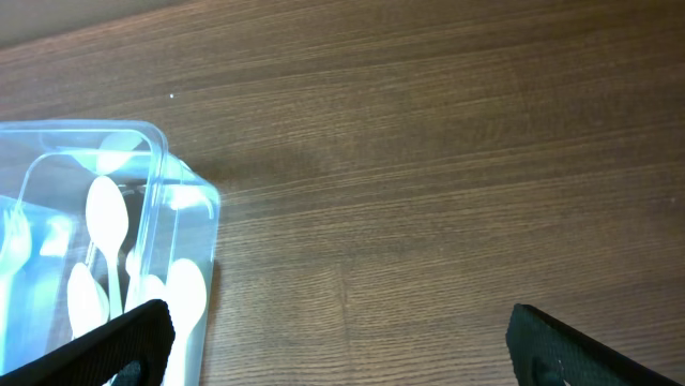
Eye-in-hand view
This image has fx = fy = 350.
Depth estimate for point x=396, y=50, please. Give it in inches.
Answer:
That's 11.8 inches.
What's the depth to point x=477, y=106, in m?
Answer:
0.280 meters, roughly.
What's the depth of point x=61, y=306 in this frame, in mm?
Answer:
280 millimeters, roughly.
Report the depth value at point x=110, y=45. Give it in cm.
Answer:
Somewhere near 34.0 centimeters.
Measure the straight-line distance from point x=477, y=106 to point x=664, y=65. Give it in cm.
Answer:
Around 14.6 centimeters, point to point.
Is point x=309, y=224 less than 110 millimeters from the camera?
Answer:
No.
